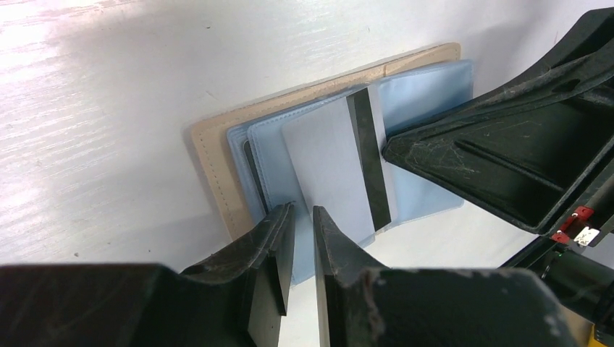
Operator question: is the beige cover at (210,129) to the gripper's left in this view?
yes

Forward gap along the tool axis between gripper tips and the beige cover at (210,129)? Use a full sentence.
Only counting the approach direction, the beige cover at (210,129) is forward of the fingertip plane by 1.7cm.

